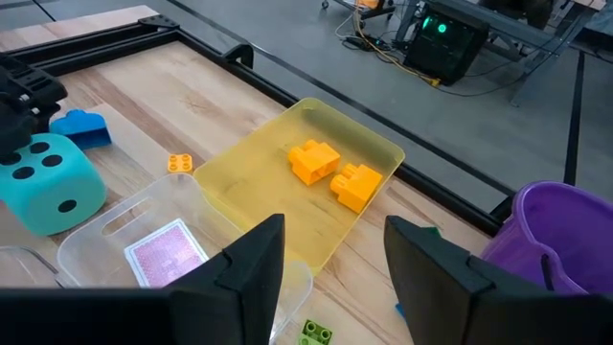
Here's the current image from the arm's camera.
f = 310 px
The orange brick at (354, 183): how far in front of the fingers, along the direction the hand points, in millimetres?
321 mm ahead.
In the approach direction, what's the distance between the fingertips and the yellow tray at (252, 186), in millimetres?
Something like 322 mm.
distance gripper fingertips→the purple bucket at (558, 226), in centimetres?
About 42.9 cm.
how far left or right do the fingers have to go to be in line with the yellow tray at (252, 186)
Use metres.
I'd say 0.091 m left.
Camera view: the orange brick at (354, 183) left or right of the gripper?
Easy: right.
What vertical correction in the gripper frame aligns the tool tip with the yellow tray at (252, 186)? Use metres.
In the gripper's frame, the vertical correction needed to align with the yellow tray at (252, 186) is 0.121 m down.
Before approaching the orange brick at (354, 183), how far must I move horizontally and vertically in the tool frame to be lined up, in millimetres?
The gripper should go 57 mm right and 116 mm down.
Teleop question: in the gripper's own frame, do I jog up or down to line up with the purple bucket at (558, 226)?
You'd move down.
